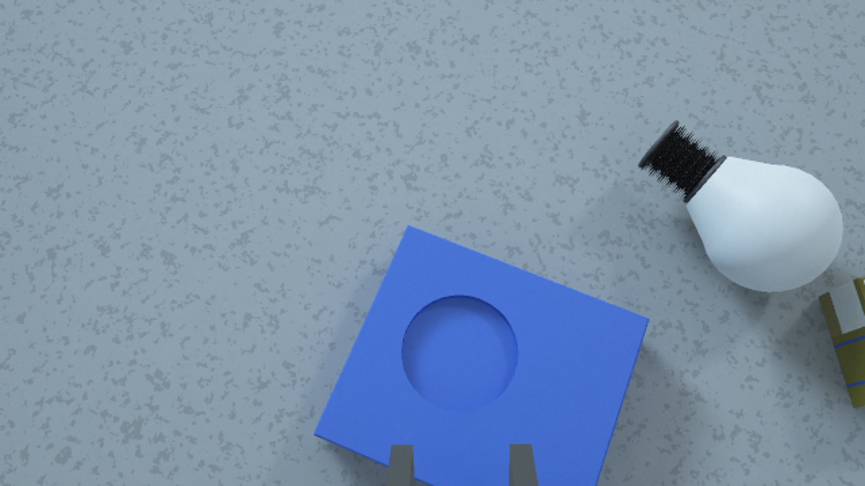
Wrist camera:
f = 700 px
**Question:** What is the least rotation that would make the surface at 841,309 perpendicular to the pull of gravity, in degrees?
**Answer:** 90 degrees

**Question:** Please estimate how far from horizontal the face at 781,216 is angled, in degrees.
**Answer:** 19 degrees

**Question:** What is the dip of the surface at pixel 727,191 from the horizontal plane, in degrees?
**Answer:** 36 degrees

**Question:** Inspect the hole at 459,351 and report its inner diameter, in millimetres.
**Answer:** 30 mm

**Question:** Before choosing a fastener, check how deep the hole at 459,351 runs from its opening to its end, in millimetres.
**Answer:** 3 mm

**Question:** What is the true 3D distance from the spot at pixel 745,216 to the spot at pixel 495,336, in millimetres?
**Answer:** 70 mm

